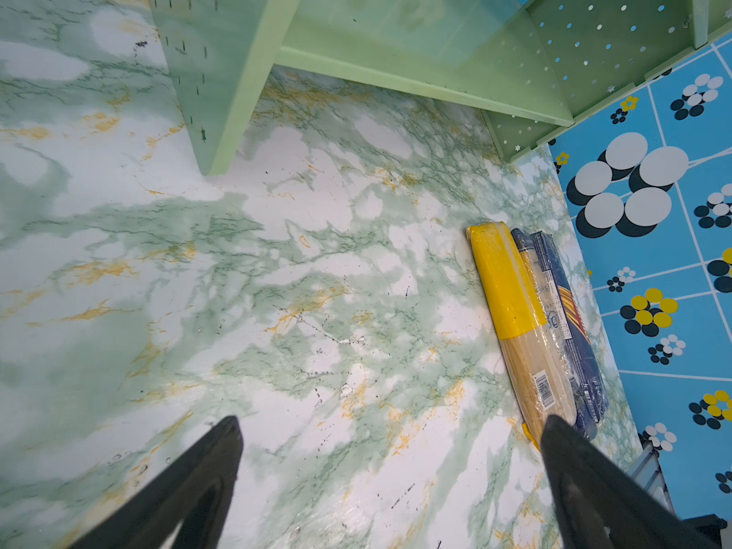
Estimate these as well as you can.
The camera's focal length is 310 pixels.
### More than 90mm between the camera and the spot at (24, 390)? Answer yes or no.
Yes.

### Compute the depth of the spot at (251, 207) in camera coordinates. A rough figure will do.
Maybe 25cm.

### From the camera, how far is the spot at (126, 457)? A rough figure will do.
Its depth is about 18cm.

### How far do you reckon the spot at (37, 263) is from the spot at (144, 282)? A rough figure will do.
5cm

